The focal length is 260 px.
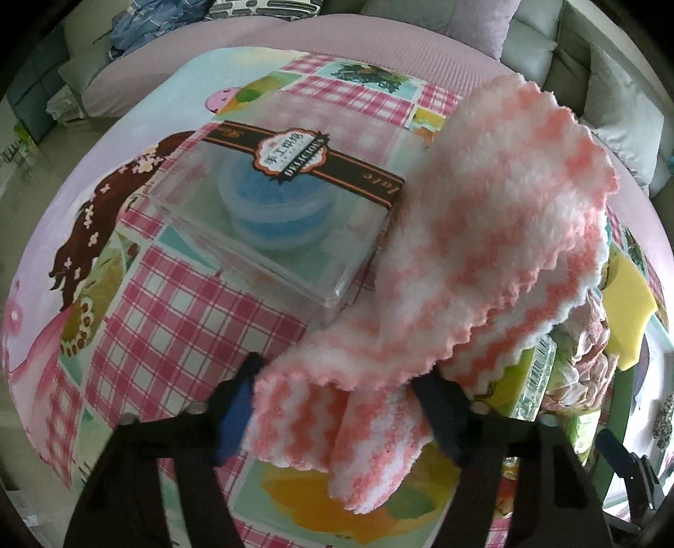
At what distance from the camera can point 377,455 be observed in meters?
0.088

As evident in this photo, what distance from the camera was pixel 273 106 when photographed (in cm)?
10.3

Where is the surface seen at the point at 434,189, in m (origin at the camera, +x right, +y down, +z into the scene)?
(0.034, -0.035, 0.080)

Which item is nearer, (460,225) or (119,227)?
(460,225)

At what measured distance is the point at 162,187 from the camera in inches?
3.37

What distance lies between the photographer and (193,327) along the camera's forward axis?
12.4 cm

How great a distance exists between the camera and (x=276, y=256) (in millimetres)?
78

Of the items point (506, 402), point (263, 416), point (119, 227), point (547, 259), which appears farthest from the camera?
point (119, 227)

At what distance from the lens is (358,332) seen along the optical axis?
0.101m

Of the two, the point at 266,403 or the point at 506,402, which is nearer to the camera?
the point at 506,402

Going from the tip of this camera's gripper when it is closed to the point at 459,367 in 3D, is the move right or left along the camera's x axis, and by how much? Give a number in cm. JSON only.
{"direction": "right", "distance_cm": 5.2}

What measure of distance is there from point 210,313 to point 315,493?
0.360 ft

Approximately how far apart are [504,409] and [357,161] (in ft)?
0.378

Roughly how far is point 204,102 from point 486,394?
32.5 centimetres

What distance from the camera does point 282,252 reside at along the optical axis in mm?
79

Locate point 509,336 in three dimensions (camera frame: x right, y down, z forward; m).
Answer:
(0.068, 0.018, 0.084)

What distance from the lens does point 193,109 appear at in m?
0.183

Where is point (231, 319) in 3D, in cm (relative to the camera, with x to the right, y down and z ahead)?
(-5.5, 1.6, 12.8)

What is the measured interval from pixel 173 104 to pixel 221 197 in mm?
240

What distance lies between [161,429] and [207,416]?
17mm

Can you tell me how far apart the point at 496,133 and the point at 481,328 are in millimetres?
73

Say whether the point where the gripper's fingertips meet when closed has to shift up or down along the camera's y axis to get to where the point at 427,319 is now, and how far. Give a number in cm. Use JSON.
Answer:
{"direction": "up", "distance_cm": 2.4}

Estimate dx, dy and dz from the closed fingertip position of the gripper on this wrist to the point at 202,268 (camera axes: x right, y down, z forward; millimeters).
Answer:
(-77, -47, 5)

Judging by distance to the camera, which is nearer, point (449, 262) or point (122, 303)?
point (449, 262)

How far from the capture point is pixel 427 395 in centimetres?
9.0

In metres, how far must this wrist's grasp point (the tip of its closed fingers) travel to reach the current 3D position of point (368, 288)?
0.041

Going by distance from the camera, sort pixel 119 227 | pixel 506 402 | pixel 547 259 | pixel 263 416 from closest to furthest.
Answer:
pixel 547 259 < pixel 506 402 < pixel 263 416 < pixel 119 227
